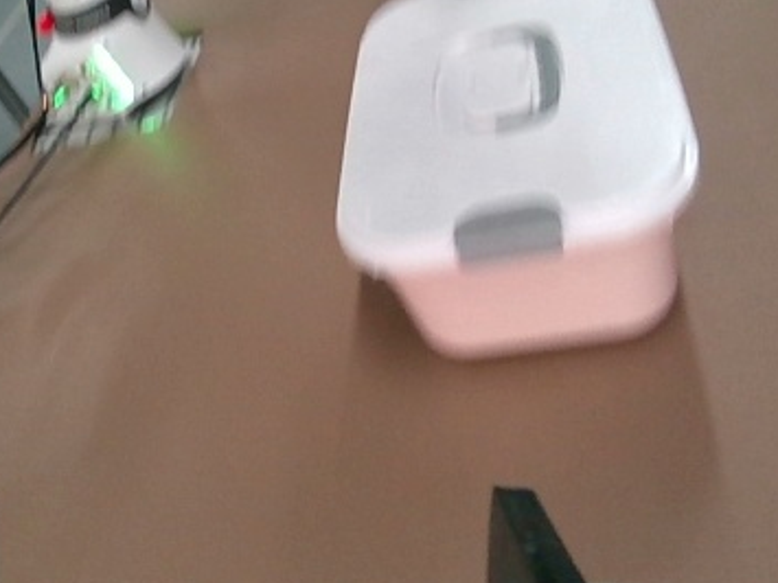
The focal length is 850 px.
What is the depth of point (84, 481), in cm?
69.9
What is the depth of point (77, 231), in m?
0.948
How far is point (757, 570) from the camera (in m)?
0.470
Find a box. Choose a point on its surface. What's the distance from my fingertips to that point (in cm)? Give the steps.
Where the fingertips would meet: pixel (249, 505), depth ≈ 16.4 cm
Box: pixel (520, 136), depth ≈ 53.8 cm
Ahead = object depth − fingertip depth = 53.8 − 16.4 = 37.4 cm
Right of the fingertips ≈ 14.7 cm
Down from the fingertips ≈ -9.7 cm
Total distance = √(ahead² + right² + down²) = √(37.4² + 14.7² + (-9.7)²) = 41.3 cm
